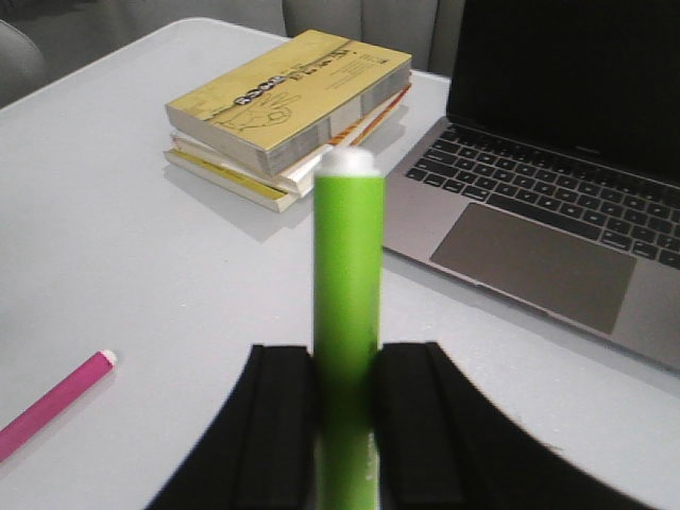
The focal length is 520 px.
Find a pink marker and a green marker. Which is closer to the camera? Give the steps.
Pink marker: pixel (55, 401), depth ≈ 33.8 cm
Green marker: pixel (347, 185), depth ≈ 9.7 cm
Comparison: 9.7 < 33.8
Closer: green marker
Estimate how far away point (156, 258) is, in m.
0.45
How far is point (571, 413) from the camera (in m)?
0.33
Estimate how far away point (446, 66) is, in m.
0.93
